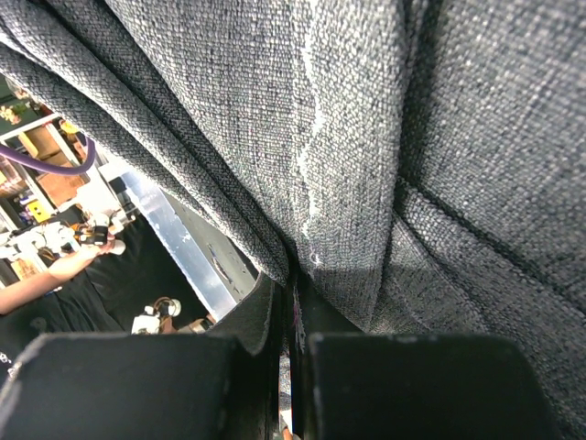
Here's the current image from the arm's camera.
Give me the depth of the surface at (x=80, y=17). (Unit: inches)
3.6
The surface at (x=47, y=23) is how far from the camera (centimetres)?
9.2
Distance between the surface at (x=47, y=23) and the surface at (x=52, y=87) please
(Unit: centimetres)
1.6
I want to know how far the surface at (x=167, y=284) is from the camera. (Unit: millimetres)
1087
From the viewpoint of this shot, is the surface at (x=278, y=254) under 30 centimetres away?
Yep.
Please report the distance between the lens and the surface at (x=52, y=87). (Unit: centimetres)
9.8
